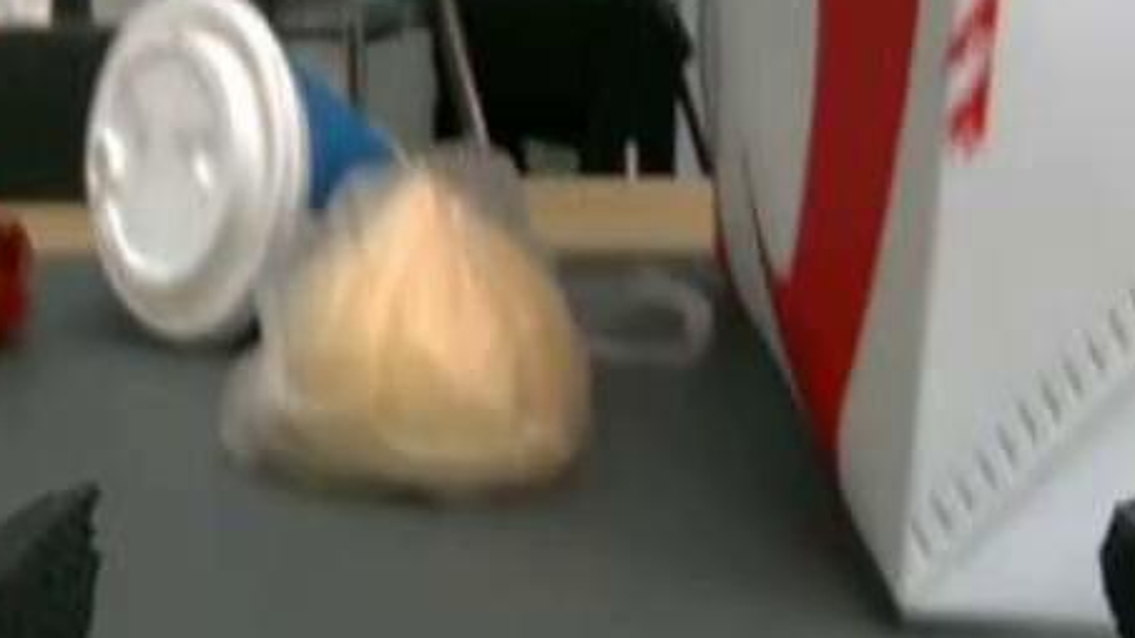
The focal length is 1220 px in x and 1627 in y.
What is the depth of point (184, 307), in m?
0.404
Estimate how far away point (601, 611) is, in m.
0.232
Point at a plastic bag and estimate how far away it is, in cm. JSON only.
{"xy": [418, 365], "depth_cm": 27.7}
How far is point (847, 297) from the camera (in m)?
0.241
